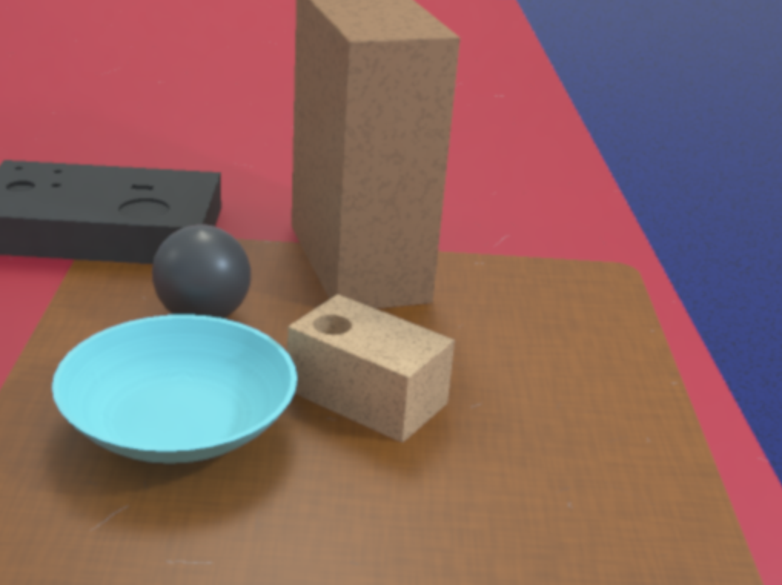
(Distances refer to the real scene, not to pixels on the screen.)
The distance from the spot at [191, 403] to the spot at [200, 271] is 0.093 m.
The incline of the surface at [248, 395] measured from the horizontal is 32 deg.
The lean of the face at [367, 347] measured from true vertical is 90 deg.
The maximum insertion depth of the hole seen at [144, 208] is 0.003 m.
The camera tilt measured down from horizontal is 29 deg.
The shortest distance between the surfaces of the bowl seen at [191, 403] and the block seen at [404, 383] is 0.004 m.
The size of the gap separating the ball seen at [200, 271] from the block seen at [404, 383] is 0.066 m.
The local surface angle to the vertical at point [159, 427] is 90 deg.
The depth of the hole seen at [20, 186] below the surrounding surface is 0.004 m.
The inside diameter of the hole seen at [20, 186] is 0.022 m.
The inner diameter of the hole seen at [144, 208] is 0.039 m.
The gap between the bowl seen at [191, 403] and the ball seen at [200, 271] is 0.020 m.
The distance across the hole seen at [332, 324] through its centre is 0.024 m.
